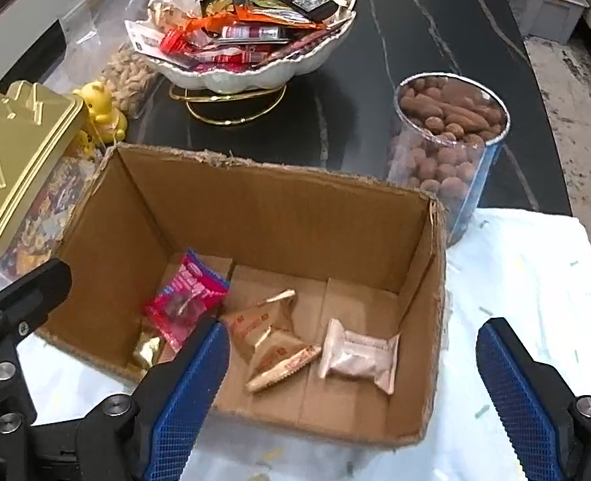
Q: I'd like the distance from the camera to the spot at pixel (21, 388). In millimeters, please.
A: 91
Q: Does the spot at pixel (171, 263) or the spot at pixel (402, 144) sit farther from the camera?
A: spot at pixel (171, 263)
Q: Report the depth value at the spot at pixel (557, 88). In millimeters, please.
A: 1090
Q: Can you tell me which is farther away, the spot at pixel (60, 337) or the spot at pixel (119, 108)?
A: spot at pixel (119, 108)
Q: Work out how far the spot at pixel (440, 382) is from the camera's viewpoint. In millimeters, please.
A: 318
Q: From the spot at pixel (171, 263), how far is the spot at pixel (557, 88) in millimeters?
A: 1316
Q: What's the length of the vector from the spot at pixel (21, 388) to the spot at pixel (119, 108) in millimeters?
A: 505
Q: Quick check: how far is the spot at pixel (440, 382) from the spot at pixel (60, 337) in millimeters?
A: 296
